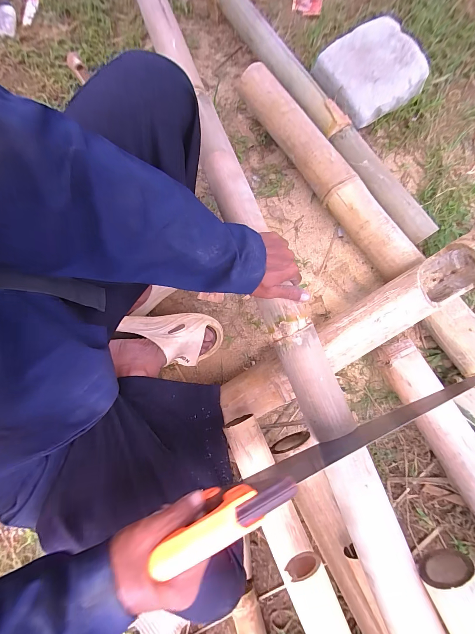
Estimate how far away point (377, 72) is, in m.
0.627
